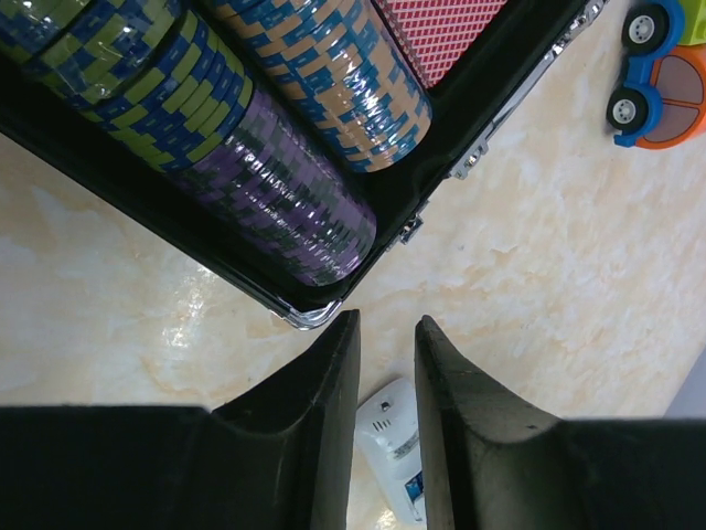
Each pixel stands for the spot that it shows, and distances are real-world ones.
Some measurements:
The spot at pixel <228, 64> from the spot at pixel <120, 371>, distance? 12.8 cm
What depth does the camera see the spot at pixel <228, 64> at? 12.7 cm
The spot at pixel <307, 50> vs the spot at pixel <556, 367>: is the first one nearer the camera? Yes
